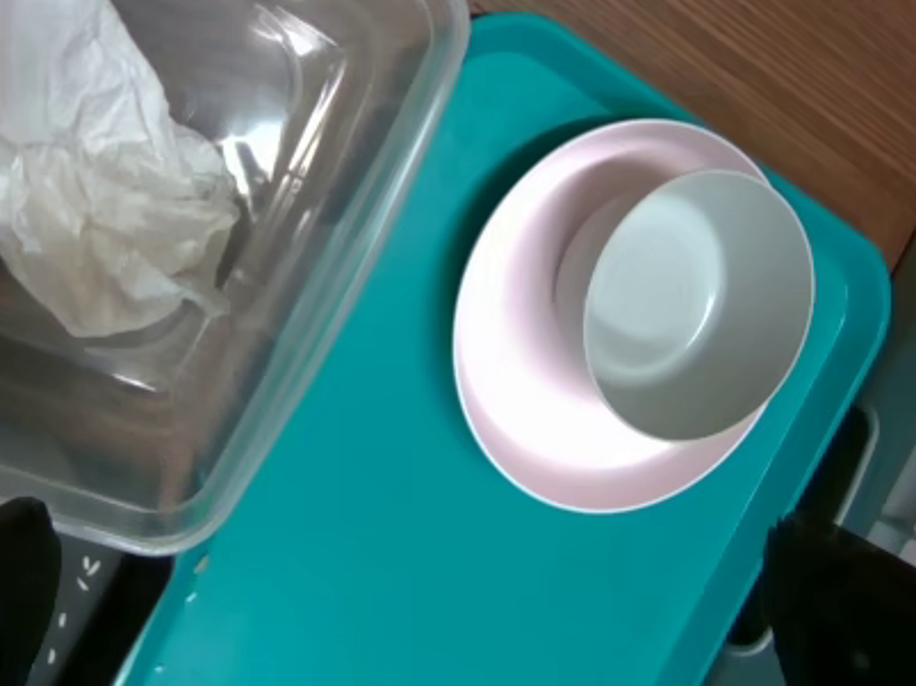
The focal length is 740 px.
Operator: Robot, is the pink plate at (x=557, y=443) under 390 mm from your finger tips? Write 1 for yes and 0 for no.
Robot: 1
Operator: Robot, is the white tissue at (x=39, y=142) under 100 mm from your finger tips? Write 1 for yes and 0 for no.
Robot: 0
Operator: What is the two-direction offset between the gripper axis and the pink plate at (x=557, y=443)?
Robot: 69 mm right, 157 mm down
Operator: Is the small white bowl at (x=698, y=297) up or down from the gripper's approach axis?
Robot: down
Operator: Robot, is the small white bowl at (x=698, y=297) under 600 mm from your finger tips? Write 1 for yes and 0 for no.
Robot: 1
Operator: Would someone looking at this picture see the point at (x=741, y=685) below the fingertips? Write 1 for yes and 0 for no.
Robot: 1
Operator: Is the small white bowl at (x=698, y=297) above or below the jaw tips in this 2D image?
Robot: above
